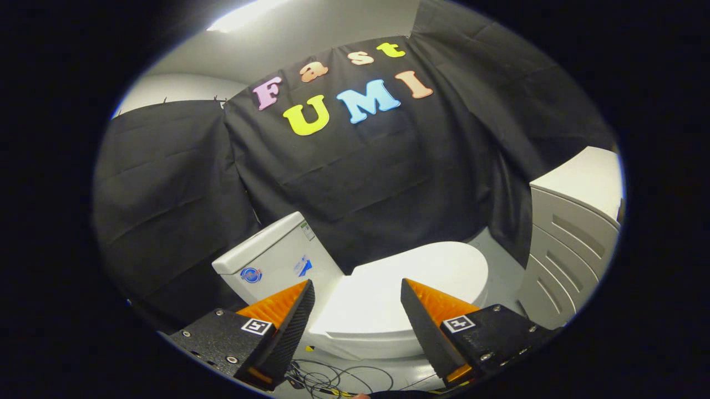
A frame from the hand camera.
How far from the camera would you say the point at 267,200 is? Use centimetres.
Maybe 117.8 cm.
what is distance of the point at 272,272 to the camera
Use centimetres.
The camera is 36.1 cm from the point at 272,272.
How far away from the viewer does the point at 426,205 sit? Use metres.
The camera is 1.096 m from the point at 426,205.
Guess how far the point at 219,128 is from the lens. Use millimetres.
It's about 1081 mm away.
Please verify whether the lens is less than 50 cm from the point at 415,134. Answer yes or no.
no
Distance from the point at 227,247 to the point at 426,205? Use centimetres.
I'd say 135.8 cm.
